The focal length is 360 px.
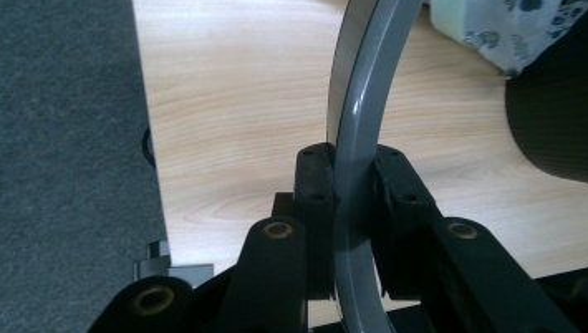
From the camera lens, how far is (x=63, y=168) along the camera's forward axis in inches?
37.21

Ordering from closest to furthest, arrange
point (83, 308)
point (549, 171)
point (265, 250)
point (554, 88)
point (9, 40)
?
point (265, 250)
point (554, 88)
point (549, 171)
point (9, 40)
point (83, 308)

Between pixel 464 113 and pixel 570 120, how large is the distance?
0.103 m

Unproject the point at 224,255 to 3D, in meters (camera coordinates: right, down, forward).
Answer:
(-0.072, 0.093, 0.381)

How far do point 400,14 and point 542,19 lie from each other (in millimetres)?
293

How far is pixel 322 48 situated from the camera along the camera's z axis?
0.377 metres

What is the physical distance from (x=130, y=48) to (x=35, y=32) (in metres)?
0.223

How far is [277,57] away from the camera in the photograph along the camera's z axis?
0.372m

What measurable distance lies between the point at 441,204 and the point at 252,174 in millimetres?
217

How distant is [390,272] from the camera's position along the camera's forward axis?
0.259 feet

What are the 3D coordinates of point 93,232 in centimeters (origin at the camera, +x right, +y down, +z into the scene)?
(-52.2, 17.3, 96.8)

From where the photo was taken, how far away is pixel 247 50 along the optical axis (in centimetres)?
36.8

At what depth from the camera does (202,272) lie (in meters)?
0.377

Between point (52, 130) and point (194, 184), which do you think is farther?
point (52, 130)

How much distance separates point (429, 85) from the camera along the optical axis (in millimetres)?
394

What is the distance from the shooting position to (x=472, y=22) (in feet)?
1.036

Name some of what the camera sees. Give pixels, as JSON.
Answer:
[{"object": "ring", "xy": [366, 113]}]

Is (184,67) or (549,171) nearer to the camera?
(184,67)
